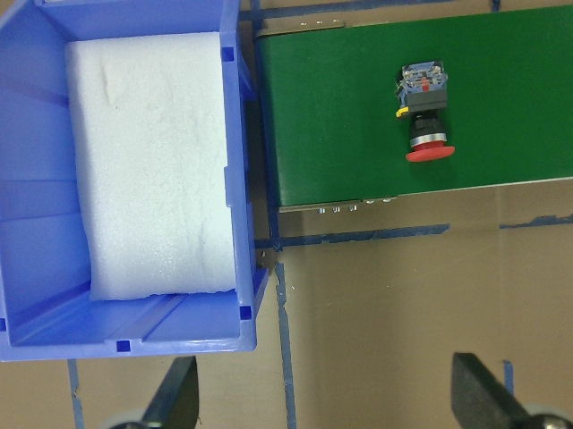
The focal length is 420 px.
| the blue bin at (232, 133) to the surface at (30, 339) dist | 9.6 inches |
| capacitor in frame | no |
| range to the surface at (528, 365) | 18.5 inches |
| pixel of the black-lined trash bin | can't see any black-lined trash bin |
